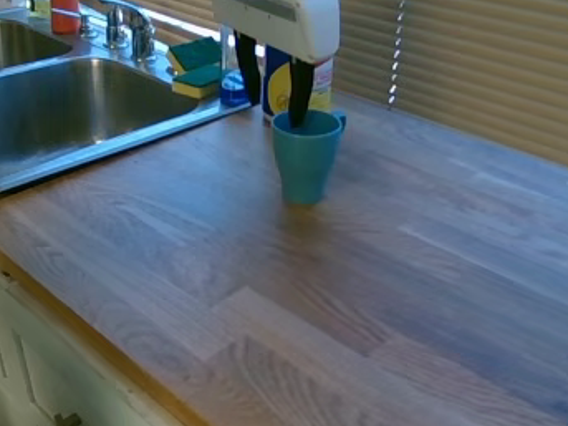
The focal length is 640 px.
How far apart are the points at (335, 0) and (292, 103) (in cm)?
13.4
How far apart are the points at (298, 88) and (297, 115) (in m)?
0.037
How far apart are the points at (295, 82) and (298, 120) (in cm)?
5.3
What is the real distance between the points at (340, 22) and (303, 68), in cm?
7.0
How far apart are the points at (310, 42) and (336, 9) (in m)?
0.042
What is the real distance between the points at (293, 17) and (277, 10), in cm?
2.9
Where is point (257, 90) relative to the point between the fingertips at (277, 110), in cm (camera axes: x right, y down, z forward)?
-2.4, -2.8, 1.9
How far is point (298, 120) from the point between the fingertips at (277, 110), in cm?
4.9
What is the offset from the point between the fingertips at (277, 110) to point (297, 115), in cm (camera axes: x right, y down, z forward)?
2.1, 1.4, -4.6
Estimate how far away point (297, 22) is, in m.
0.666
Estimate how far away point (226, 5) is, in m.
0.771
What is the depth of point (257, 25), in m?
0.730
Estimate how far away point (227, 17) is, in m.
0.778
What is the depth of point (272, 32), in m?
0.711
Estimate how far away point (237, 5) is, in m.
0.749
